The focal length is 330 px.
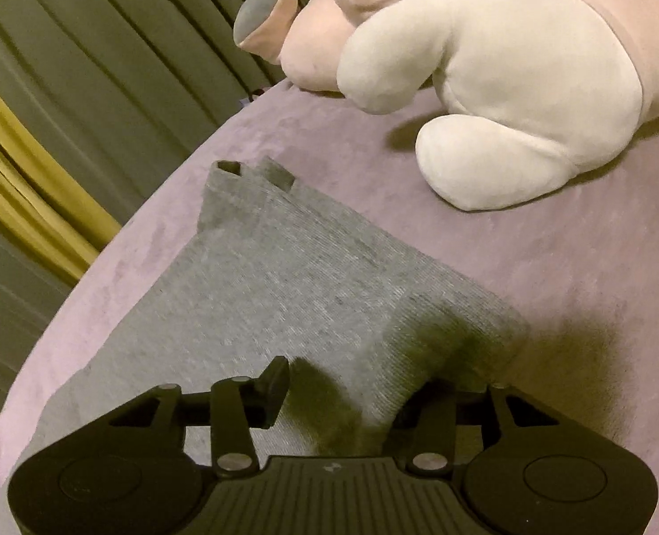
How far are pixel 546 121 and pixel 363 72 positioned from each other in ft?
0.328

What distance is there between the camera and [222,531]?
36 millimetres

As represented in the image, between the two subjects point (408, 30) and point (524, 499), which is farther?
point (408, 30)

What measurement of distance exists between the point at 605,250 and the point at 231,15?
125.0cm

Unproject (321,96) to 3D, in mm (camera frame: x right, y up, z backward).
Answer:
(-9, 196, -345)

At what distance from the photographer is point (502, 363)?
122 millimetres

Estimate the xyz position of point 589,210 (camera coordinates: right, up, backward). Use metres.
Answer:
(0.145, 0.035, -0.142)

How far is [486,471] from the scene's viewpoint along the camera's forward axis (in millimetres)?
49

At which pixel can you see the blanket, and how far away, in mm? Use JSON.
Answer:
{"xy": [550, 261], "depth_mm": 138}

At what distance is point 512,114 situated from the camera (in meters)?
0.139

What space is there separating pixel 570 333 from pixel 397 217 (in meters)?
0.117

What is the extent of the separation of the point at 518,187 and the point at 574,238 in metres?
0.041

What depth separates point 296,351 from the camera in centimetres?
15.4

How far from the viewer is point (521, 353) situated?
122mm

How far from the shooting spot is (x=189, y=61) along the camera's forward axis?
0.883 m

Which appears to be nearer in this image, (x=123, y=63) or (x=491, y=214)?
(x=491, y=214)

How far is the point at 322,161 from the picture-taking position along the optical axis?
262 millimetres
